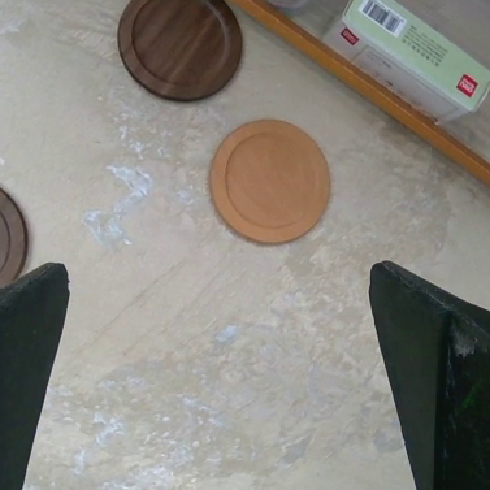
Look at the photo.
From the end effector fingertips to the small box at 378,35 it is 0.258 metres.
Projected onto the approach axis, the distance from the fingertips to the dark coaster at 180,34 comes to 0.251 metres.
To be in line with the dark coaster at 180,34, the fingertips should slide 0.029 metres to the left.
